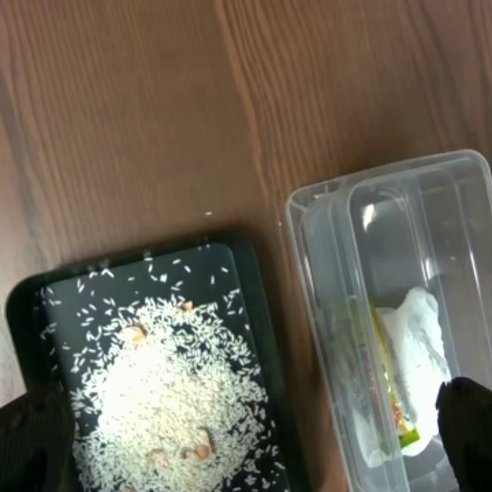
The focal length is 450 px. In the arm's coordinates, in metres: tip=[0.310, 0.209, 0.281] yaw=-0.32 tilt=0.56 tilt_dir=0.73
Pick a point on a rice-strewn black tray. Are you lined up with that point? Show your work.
Rice-strewn black tray: pixel (208, 267)
Spot straight below the gripper: (148, 292)
Offset right in the picture: about 0.051 m
Offset up in the picture: about 0.021 m
Picture right, in the arm's axes = (cos(yaw), sin(yaw)) = (cos(-0.32), sin(-0.32)) = (0.949, -0.315)
Picture up, in the arm's axes = (-sin(yaw), cos(yaw)) = (0.315, 0.949)
Move = offset right * picture right + offset up * picture up = 0.051 * (0.949, -0.315) + 0.021 * (0.315, 0.949) = (0.055, 0.004) m
New position = tip + move = (0.310, 0.209) + (0.055, 0.004) = (0.365, 0.213) m
Distance to move = sqrt(0.055^2 + 0.004^2) = 0.055 m
Lined up (within 0.02 m)? 0.055 >= 0.02, so no
